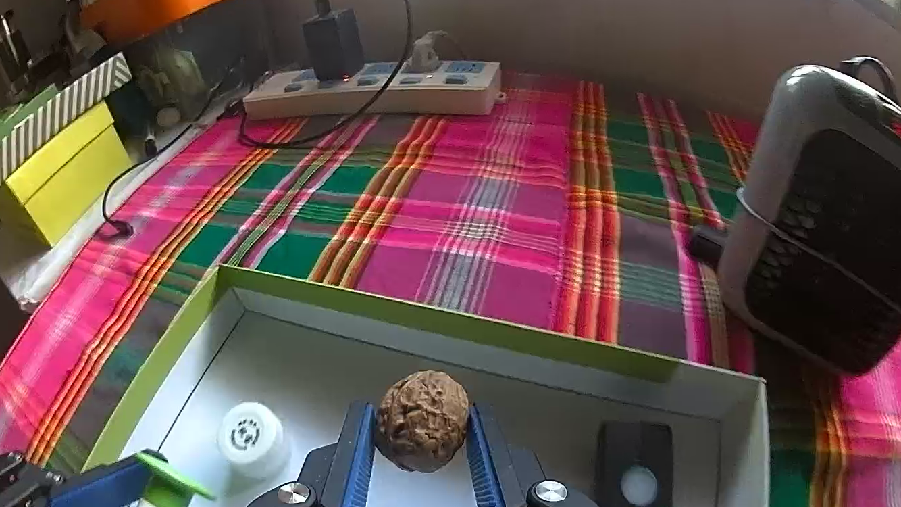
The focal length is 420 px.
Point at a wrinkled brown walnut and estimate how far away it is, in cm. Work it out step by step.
Location: (424, 409)
Edge pixels: (418, 470), (425, 371)
Size in the image = √((425 − 418)² + (470 − 371)²) = 99 px
Physical size ≈ 2.8 cm
Distance = focal length × physical size ÷ size in the image = 420 × 2.8 ÷ 99 = 11.9 cm
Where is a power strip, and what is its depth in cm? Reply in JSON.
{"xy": [461, 85], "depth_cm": 30.6}
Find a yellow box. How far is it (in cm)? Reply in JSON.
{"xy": [82, 153], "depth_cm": 31.8}
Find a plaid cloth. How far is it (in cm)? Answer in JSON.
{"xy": [555, 210], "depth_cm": 23.1}
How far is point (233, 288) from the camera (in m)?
0.196
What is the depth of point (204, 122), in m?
0.421
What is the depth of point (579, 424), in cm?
14.8
